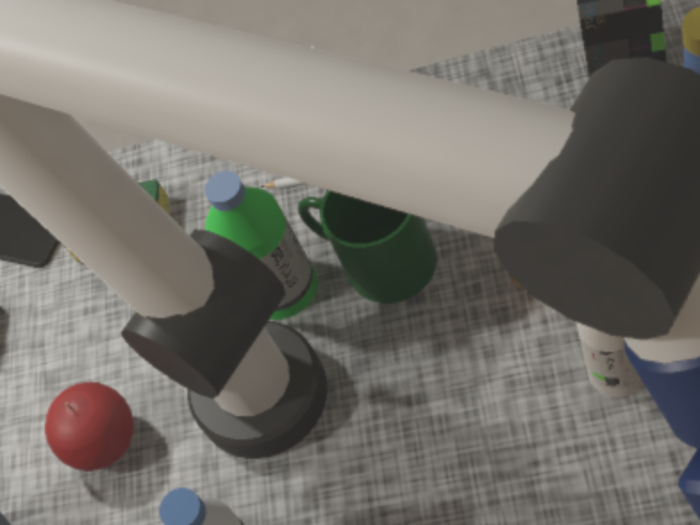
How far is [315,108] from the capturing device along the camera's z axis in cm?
61.3

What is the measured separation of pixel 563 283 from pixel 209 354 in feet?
1.246

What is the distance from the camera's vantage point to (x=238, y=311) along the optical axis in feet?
3.011

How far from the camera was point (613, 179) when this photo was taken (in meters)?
0.548

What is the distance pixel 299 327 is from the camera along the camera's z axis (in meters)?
1.098

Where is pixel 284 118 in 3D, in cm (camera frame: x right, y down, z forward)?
(-3.2, -7.0, 61.8)

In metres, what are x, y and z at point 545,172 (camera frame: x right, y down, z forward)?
(0.086, -0.040, 0.568)

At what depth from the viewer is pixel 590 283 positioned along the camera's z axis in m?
0.571

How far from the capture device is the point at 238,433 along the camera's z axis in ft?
3.343

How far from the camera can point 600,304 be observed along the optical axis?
0.583 metres

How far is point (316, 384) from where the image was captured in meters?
1.028

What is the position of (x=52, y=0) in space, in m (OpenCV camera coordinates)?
(-0.162, -0.143, 0.681)

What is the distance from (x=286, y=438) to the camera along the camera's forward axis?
1.021 metres
